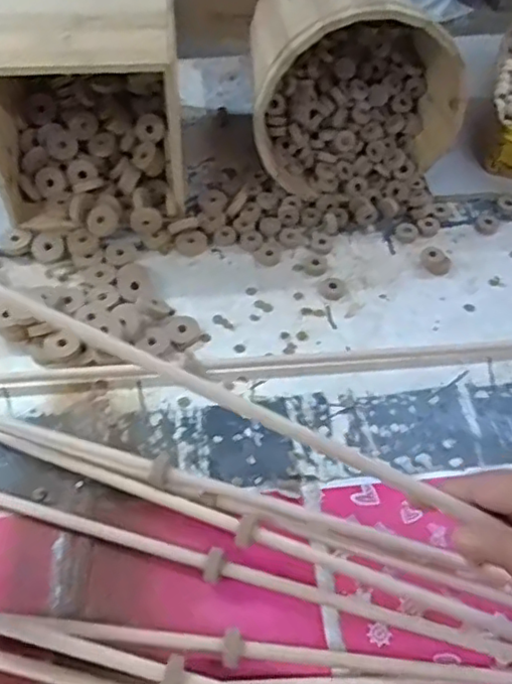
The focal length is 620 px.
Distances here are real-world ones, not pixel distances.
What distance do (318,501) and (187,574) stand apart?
0.398 feet

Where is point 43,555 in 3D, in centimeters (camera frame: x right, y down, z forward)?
(-16.7, 16.8, 49.3)

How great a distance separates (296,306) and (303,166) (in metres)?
0.20

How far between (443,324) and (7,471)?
0.44 metres

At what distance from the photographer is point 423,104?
754 mm

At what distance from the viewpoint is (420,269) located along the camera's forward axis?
0.69 metres

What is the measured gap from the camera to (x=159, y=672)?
406 mm

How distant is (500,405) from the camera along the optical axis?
0.58 m

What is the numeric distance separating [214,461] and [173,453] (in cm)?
3.8

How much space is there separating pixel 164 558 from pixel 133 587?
0.102 ft

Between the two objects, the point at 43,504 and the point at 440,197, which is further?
the point at 440,197

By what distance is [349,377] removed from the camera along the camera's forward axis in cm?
59.9

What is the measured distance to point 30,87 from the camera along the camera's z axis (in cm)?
70.1

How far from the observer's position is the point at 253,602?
478 mm

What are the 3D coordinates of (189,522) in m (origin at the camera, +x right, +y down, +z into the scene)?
(-0.053, 0.143, 0.498)

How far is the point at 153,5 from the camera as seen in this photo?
25.06 inches

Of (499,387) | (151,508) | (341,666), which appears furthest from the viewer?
(499,387)

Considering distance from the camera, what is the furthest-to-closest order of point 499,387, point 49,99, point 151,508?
point 49,99 > point 499,387 > point 151,508

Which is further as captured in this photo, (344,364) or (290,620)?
(344,364)

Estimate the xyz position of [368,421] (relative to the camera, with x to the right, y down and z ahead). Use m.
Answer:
(0.103, 0.072, 0.573)

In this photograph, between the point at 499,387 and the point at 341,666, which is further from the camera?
the point at 499,387

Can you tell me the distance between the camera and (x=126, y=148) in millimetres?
738

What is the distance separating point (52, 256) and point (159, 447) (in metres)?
0.27
